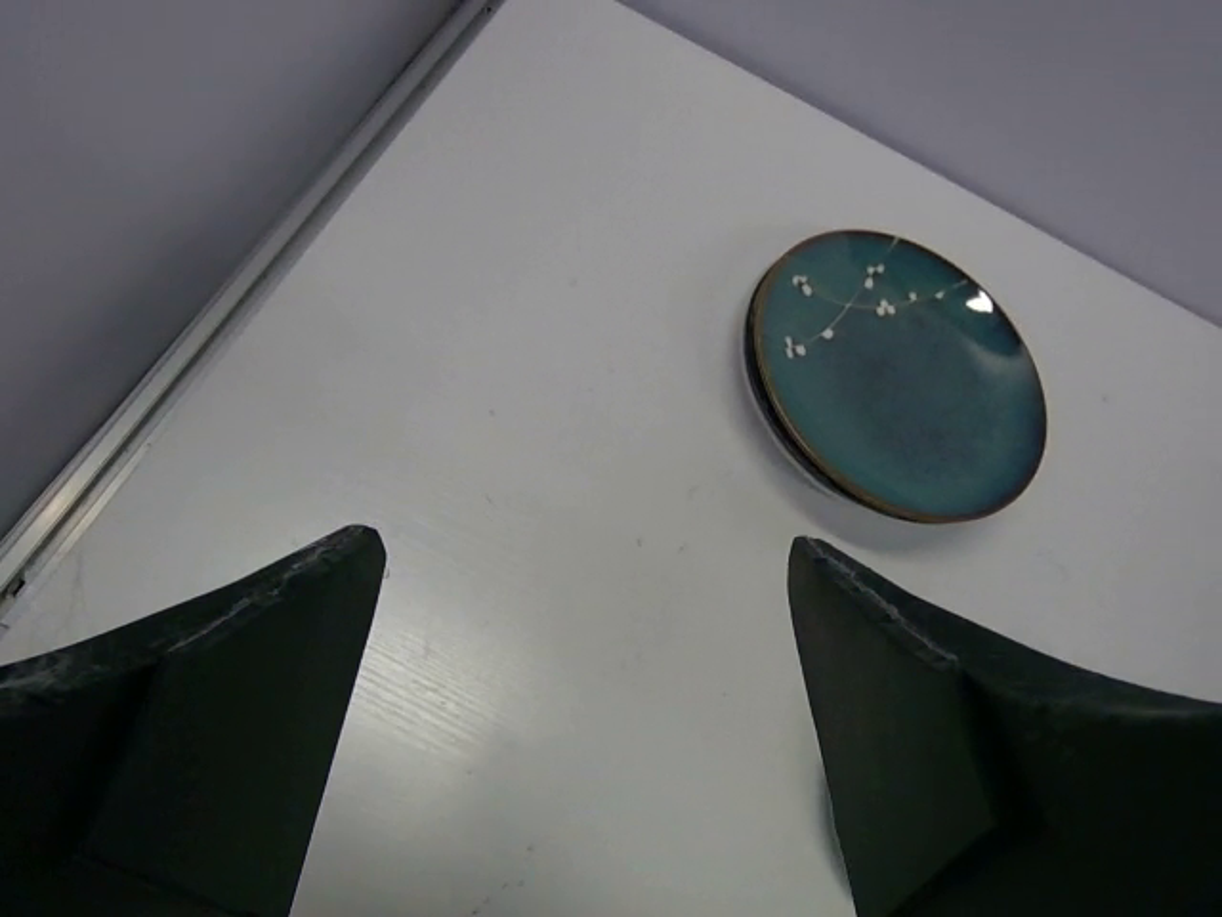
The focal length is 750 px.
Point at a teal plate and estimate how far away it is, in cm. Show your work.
Pixel: (892, 377)
Edge pixels: (777, 263), (1013, 499)
Size in pixels = √((1013 − 777)² + (499 − 263)²) = 334 px
Real size ≈ 21.3 cm
Depth = focal length × real size / size in pixels = 750 × 21.3 / 334 = 47.8 cm
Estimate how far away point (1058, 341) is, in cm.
60.4
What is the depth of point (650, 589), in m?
0.436
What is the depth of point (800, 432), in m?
0.456
